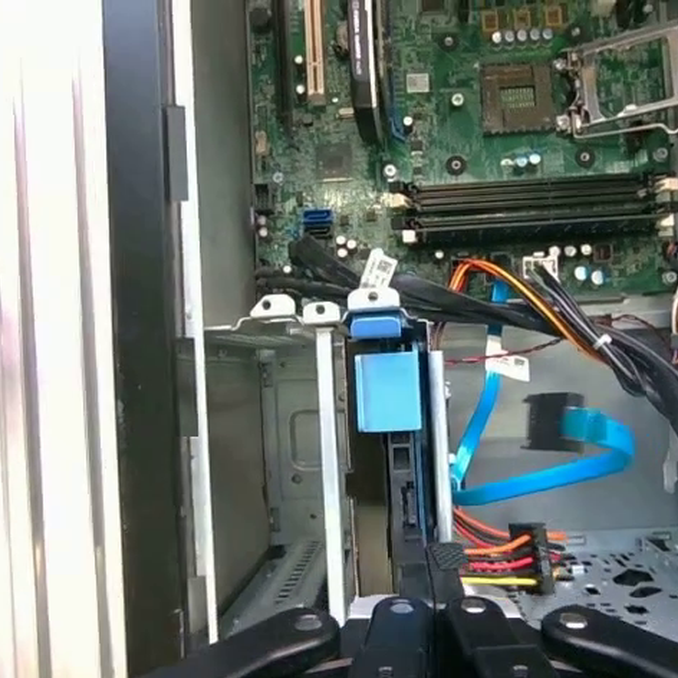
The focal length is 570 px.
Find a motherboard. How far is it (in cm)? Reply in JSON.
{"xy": [420, 132], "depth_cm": 33.4}
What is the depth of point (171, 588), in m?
0.174
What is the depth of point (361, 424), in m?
0.188
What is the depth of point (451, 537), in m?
0.197
